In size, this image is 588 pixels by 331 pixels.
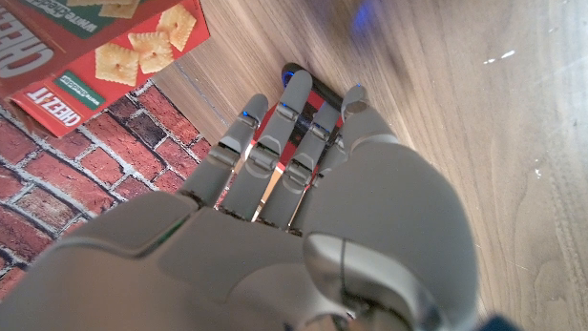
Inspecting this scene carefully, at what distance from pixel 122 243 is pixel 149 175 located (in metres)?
0.664

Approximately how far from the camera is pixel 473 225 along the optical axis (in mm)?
209

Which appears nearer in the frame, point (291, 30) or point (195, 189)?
point (195, 189)

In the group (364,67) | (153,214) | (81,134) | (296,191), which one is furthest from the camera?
(81,134)

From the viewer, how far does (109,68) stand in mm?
205

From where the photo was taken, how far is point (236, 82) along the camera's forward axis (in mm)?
312

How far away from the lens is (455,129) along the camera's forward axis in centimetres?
15.7

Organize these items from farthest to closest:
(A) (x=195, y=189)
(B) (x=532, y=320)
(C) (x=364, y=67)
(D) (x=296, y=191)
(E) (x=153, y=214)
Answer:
(B) (x=532, y=320) → (C) (x=364, y=67) → (D) (x=296, y=191) → (A) (x=195, y=189) → (E) (x=153, y=214)

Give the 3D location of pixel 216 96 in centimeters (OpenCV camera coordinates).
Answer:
(-14.4, -11.7, 39.5)

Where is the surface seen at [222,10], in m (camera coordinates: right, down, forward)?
(-0.075, -0.152, 0.228)

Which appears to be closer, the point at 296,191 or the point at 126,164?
the point at 296,191

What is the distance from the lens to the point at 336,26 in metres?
0.163

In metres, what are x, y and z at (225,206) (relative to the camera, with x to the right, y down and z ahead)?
(-0.038, 0.021, 0.116)

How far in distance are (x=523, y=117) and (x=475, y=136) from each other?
2.7cm

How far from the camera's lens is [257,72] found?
0.264 meters

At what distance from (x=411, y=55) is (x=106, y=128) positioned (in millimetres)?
698

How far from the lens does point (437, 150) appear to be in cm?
17.9

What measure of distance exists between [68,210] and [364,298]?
749mm

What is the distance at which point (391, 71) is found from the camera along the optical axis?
159 mm

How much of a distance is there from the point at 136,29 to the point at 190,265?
0.246 meters

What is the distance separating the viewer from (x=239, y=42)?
0.247m

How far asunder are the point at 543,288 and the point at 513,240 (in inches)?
2.70

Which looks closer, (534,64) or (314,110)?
(534,64)
